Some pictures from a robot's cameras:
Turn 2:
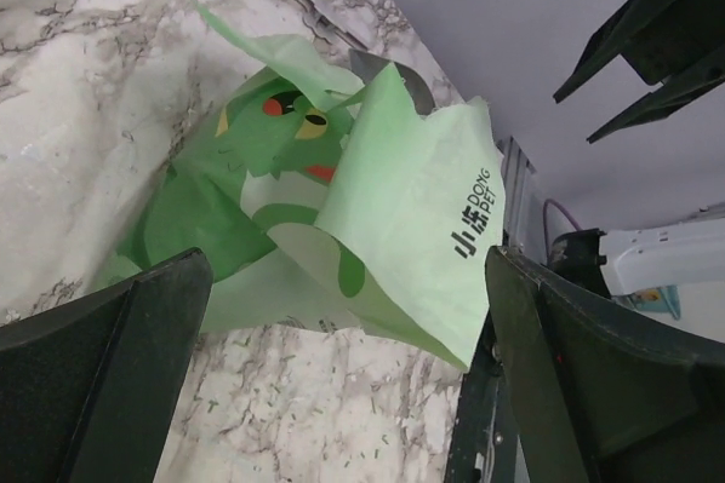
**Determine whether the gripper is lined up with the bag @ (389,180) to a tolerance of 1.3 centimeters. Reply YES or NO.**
NO.

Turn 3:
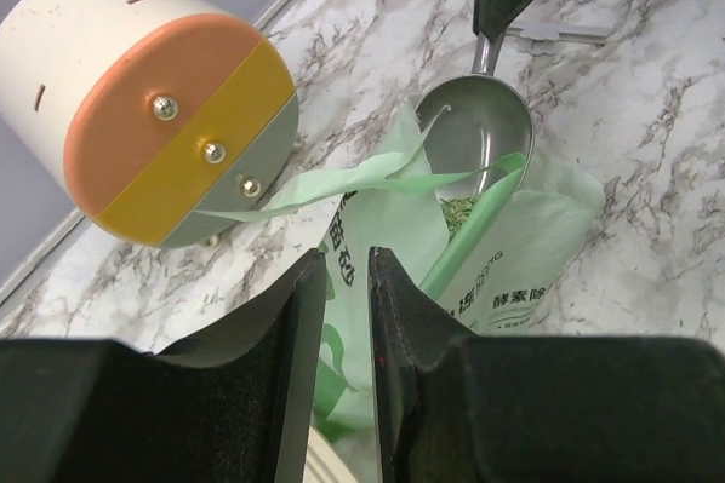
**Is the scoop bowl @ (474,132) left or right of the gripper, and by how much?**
Right 7.9 centimeters.

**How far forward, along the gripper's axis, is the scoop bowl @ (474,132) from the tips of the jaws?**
15.7 centimeters.

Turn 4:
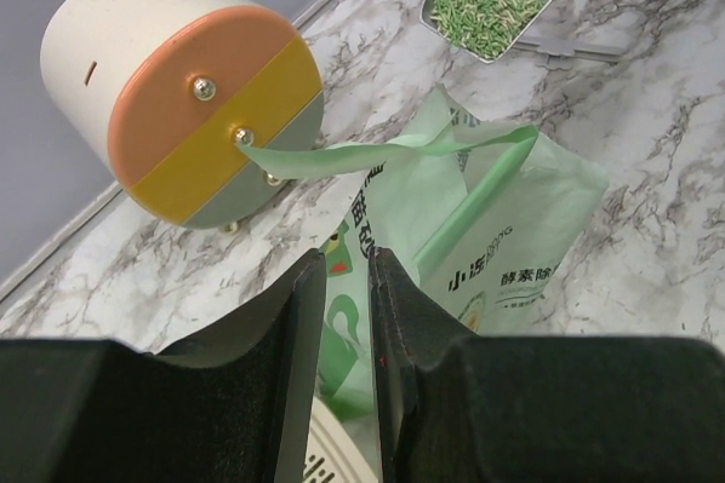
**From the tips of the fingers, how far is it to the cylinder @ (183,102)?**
32.8 centimeters.

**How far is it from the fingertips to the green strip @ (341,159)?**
16.2 centimeters.

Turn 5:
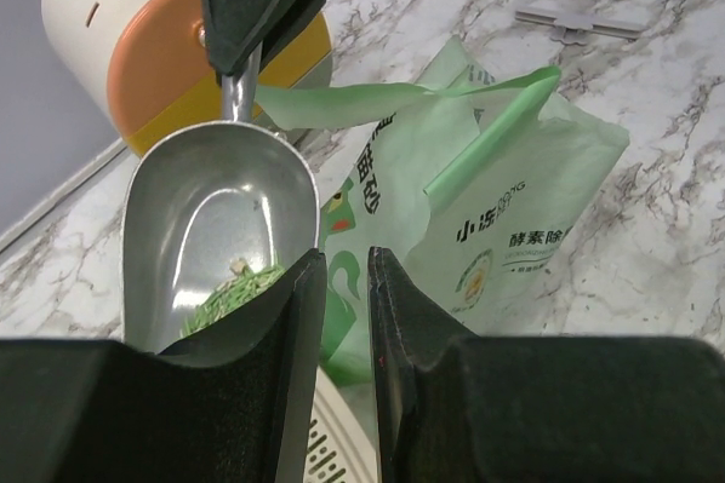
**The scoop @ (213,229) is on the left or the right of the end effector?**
Left.

